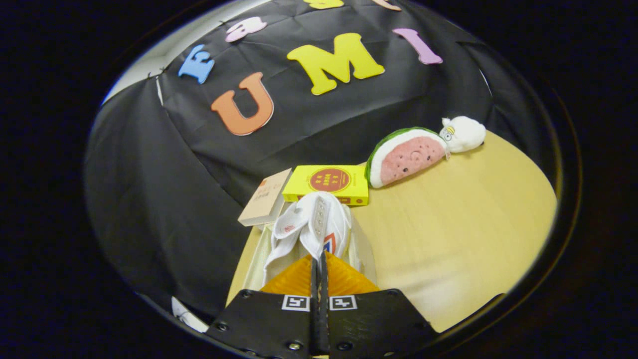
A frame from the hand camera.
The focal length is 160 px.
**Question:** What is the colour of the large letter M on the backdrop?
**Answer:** The large letter M is yellow.

**Question:** Of the two, the wooden table at (448, 240) and the watermelon plush at (406, 155), which is closest to the camera? Reply in plain English.
**Answer:** Of the wooden table at (448, 240) and the watermelon plush at (406, 155), the shallower in depth is the wooden table.

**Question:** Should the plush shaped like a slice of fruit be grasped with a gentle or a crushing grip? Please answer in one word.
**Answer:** Gentle

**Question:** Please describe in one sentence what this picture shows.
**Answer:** A fisheye view from above a gripper shows a table holding boxes, a white item and plush toys, with colourful letters on a black cloth behind it.

